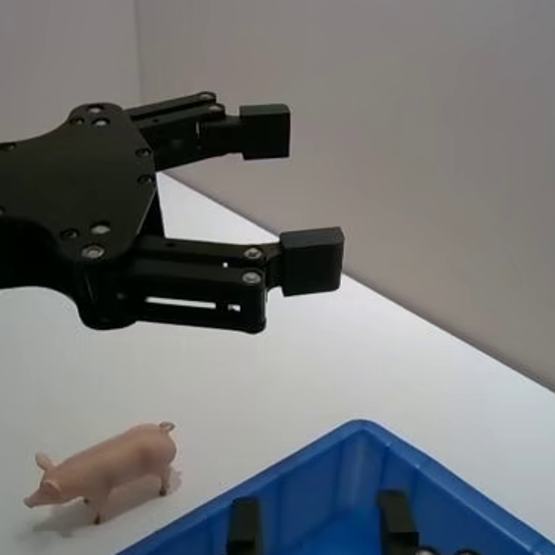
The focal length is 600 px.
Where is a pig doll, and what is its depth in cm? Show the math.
Location: (110, 467)
Edge pixels: (24, 501), (176, 457)
Size in pixels = √((176 - 24)² + (501 - 457)²) = 158 px
Physical size ≈ 9.1 cm
Distance from the camera = focal length × physical size / size in pixels = 600 × 9.1 / 158 = 34.6 cm
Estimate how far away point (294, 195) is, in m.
0.702
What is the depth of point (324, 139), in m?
0.634
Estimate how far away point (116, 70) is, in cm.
83.9
